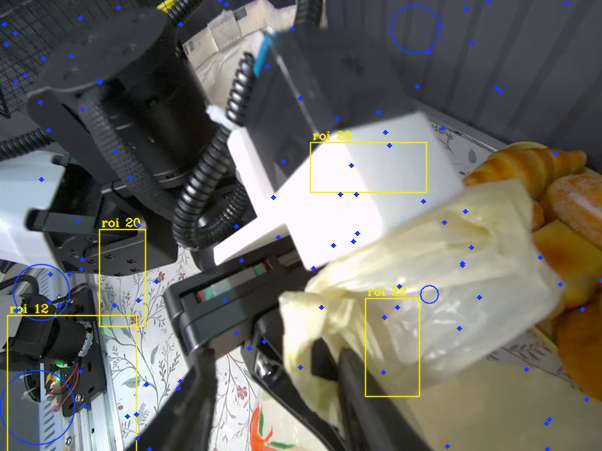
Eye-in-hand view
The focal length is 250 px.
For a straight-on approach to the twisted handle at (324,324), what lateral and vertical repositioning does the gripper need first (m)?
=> Aligning the claw with the twisted handle at (324,324) in the tool frame takes 0.016 m to the right and 0.023 m up.
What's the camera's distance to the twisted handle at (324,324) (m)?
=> Relative to the camera, the twisted handle at (324,324) sits at a depth of 0.080 m.
